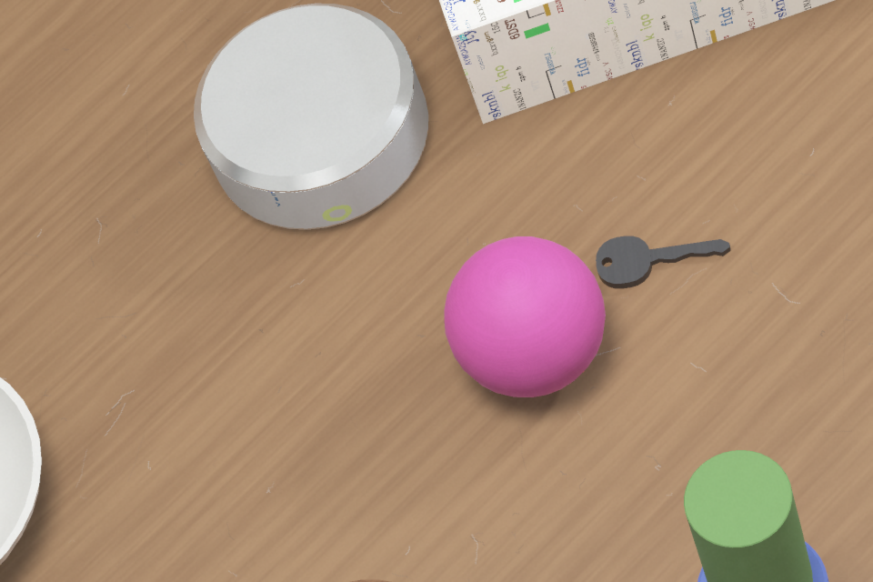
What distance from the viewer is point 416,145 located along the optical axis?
1111 millimetres

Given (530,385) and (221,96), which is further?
(221,96)

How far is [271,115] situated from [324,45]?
3.5 centimetres

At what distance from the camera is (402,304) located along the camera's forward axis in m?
1.091

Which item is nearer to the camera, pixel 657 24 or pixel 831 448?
pixel 831 448

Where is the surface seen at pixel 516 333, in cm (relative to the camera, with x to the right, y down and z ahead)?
(2.8, 1.4, 101.5)

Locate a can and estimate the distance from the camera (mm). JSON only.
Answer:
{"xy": [311, 115], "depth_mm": 1100}

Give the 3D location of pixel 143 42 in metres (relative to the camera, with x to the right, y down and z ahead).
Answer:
(-0.117, -0.099, 1.180)

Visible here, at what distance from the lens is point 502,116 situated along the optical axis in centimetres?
112.3

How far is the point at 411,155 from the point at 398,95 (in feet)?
0.084

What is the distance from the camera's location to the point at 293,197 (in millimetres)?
1093

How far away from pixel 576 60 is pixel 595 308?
0.396 ft

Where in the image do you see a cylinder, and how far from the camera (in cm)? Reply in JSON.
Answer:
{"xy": [746, 520], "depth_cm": 88.5}

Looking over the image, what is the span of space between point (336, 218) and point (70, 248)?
0.354 ft

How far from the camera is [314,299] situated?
3.609 ft

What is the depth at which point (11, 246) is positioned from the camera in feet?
3.748

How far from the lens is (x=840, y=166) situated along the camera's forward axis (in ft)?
3.545

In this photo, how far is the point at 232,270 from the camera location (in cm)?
111.5
